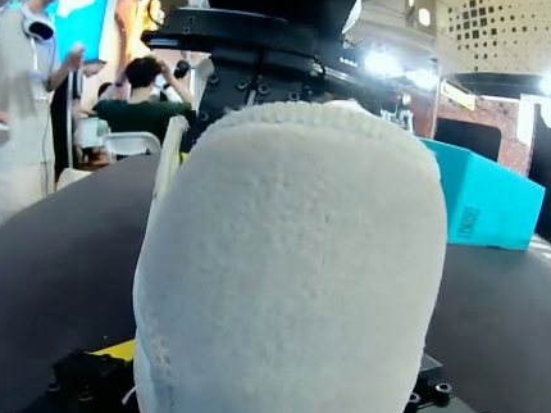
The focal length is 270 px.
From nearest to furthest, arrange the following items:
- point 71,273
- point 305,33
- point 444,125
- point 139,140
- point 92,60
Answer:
point 305,33 < point 71,273 < point 92,60 < point 139,140 < point 444,125

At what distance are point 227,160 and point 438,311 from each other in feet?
0.75

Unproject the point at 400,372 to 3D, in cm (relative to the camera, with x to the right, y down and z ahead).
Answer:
(2.6, 3.2, 4.3)

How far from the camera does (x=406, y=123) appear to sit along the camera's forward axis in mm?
3777

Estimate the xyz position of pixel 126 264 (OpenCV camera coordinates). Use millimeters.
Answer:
(-126, 47, 200)

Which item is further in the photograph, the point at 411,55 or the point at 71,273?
the point at 411,55

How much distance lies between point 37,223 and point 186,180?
1.140 feet

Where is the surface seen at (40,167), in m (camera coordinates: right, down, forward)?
(-0.871, -0.185, 0.725)

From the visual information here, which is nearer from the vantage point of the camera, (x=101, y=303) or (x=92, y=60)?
(x=101, y=303)

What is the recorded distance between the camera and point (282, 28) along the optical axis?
0.11m

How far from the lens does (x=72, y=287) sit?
0.16 metres

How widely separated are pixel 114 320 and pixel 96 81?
427.2 centimetres

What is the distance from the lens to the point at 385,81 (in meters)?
0.13

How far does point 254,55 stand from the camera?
0.376 ft

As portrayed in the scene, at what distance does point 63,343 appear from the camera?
4.23 inches

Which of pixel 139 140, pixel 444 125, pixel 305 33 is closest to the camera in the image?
pixel 305 33

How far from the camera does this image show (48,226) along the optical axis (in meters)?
0.24

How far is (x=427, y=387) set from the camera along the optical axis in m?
0.06

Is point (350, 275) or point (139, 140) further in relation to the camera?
point (139, 140)

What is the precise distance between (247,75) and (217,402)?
0.422 feet

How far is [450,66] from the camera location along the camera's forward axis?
475.2 cm

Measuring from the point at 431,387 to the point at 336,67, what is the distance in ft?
0.47

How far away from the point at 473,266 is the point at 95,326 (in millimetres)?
408
